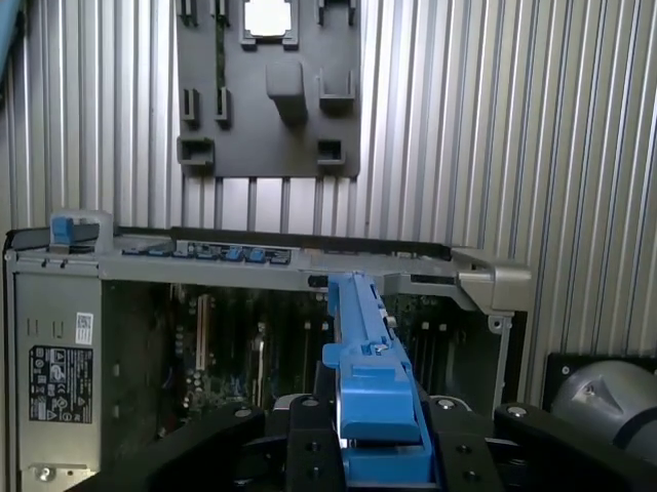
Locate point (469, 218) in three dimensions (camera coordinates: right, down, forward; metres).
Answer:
(0.171, -0.040, 0.491)

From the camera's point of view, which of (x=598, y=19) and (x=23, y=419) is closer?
(x=23, y=419)

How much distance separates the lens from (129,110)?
0.462 m

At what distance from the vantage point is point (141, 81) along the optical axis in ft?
1.513

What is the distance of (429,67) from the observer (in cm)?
47.6

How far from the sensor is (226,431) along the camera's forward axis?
0.100 m

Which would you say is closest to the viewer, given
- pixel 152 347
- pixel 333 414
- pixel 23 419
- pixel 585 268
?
pixel 333 414

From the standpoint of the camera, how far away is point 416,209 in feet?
1.600

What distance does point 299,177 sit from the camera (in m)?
0.476

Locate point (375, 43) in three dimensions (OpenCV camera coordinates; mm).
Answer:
(55, -243, 471)

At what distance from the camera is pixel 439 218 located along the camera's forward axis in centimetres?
49.0

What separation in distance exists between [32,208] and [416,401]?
0.515 m

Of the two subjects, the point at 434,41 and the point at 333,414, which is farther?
the point at 434,41

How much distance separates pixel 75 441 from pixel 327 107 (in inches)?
15.90

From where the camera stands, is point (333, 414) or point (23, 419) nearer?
point (333, 414)

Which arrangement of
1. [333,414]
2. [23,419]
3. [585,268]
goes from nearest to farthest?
[333,414] < [23,419] < [585,268]

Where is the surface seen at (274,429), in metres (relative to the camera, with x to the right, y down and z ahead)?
(-0.015, 0.049, 0.110)

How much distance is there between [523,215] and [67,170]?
1.774ft

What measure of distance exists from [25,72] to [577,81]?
64.4cm

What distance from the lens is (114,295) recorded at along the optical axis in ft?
1.119

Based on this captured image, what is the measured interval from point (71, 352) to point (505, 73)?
0.534 meters

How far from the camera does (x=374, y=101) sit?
0.475 metres

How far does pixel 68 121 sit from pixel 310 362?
39.4 centimetres
